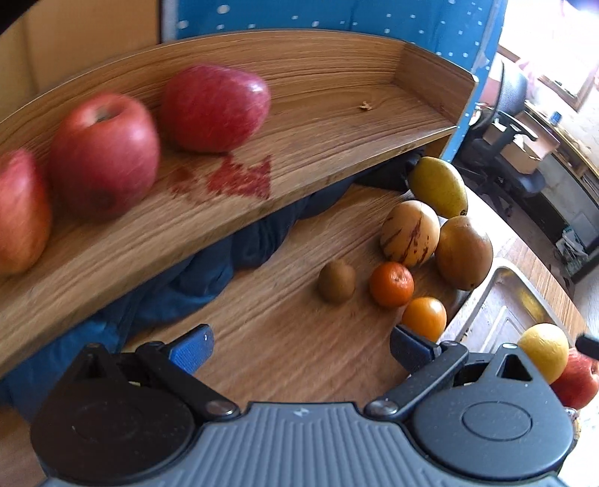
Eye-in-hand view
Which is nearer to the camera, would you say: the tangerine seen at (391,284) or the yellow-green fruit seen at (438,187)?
The tangerine

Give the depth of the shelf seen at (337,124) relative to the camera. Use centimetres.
21.1 cm

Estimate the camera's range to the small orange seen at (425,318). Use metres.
0.169 m

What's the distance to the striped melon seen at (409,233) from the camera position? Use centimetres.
19.3 cm

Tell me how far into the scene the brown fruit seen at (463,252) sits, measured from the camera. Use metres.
0.193 m

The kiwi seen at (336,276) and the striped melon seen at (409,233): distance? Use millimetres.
65 mm

